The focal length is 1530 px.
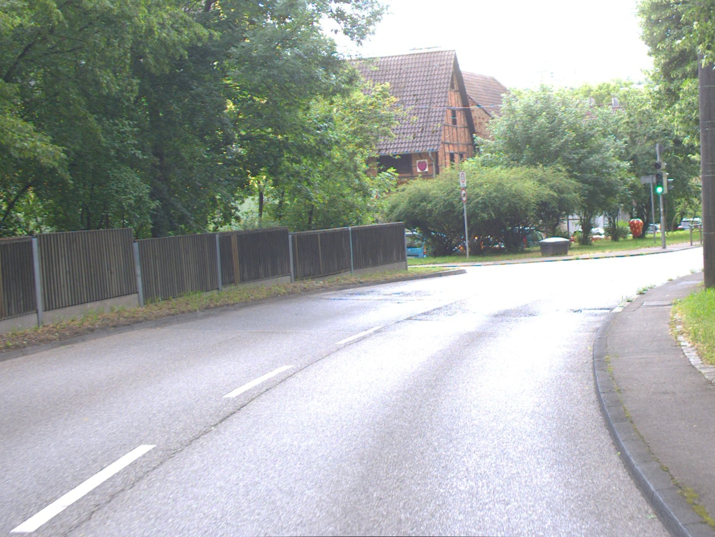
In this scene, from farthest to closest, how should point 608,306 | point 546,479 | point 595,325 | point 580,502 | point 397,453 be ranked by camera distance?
point 608,306
point 595,325
point 397,453
point 546,479
point 580,502

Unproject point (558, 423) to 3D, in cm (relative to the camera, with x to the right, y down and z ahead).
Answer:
(159, 121, 1210)

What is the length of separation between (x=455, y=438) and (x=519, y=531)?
131 inches

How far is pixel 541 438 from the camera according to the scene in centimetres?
1131

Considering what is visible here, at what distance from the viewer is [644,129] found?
253 ft

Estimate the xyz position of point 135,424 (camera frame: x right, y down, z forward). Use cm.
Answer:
(-174, 121, 1202)

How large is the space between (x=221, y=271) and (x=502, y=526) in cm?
1934

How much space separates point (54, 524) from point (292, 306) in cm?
1942

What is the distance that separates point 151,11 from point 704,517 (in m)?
16.5

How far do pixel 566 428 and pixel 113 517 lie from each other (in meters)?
4.71

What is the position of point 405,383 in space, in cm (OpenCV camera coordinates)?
(48, 113, 1512)

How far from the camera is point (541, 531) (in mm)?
7894

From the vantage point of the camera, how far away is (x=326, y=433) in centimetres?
1149

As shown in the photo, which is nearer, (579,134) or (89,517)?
(89,517)

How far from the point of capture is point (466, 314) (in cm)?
2525

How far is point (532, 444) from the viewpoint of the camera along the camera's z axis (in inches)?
434

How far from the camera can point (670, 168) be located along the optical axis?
6463cm

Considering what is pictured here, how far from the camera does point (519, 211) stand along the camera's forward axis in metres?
60.3

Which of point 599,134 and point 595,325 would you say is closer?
point 595,325

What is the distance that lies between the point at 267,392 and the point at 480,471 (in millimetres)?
4632

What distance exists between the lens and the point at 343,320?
2392 centimetres

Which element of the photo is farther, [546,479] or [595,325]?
[595,325]

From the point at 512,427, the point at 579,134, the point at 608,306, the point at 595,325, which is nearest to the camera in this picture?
the point at 512,427
